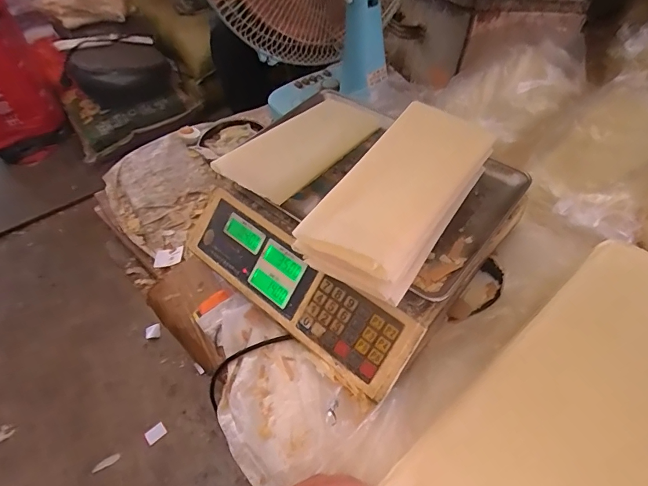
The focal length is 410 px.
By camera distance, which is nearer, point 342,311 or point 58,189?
point 342,311

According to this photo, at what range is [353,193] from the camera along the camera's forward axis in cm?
41.8

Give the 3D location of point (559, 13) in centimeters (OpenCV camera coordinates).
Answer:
(44.1, -43.0, 76.2)

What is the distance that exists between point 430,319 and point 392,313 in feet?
0.134

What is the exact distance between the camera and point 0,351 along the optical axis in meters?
1.026

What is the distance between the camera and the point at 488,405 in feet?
1.277

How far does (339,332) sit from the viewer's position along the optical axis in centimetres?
44.8

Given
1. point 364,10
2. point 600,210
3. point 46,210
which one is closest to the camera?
point 600,210

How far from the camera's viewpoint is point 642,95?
626 millimetres

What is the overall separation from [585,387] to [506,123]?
0.392 meters

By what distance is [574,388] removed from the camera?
404 millimetres

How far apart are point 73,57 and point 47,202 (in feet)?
1.787

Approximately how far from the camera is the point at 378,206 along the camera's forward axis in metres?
0.403

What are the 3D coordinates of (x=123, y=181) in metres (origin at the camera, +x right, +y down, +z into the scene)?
(-0.375, -0.115, 0.760)

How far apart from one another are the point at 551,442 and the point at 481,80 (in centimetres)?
52.0

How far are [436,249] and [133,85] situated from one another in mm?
1512

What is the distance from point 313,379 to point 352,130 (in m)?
0.324

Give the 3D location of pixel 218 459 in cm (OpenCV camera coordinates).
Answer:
(-22.2, 45.6, 85.9)

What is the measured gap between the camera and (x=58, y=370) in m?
1.014

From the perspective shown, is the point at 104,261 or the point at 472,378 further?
the point at 104,261

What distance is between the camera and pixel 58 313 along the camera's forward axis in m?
1.114

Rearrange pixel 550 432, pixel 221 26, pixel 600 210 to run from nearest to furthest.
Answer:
pixel 550 432
pixel 600 210
pixel 221 26

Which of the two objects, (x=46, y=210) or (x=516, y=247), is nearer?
(x=516, y=247)
